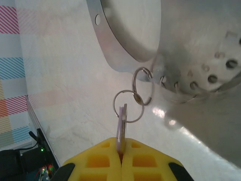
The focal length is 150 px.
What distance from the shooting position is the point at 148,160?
71mm

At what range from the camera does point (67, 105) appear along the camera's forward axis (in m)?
0.257

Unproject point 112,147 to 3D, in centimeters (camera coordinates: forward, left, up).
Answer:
(7.8, 0.3, -3.0)

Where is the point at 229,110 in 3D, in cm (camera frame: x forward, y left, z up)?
(7.5, -5.7, -1.0)

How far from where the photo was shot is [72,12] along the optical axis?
0.182m

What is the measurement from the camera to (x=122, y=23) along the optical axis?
12.1 centimetres

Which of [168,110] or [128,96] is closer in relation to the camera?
[168,110]

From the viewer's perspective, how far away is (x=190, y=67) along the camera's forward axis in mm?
86

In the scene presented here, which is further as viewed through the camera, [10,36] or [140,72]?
[10,36]

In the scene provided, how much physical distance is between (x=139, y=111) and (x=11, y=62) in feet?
2.079

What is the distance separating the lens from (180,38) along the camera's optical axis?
8.7 cm

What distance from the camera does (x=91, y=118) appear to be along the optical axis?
0.196 metres

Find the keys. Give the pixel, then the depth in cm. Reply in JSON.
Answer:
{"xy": [121, 126], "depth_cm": 7.1}

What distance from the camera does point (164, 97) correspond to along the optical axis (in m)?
0.103

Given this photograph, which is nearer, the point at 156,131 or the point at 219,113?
the point at 219,113

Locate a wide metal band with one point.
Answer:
(113, 51)

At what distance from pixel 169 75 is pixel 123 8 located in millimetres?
66

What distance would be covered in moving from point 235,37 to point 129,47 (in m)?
0.069

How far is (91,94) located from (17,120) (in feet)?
2.231
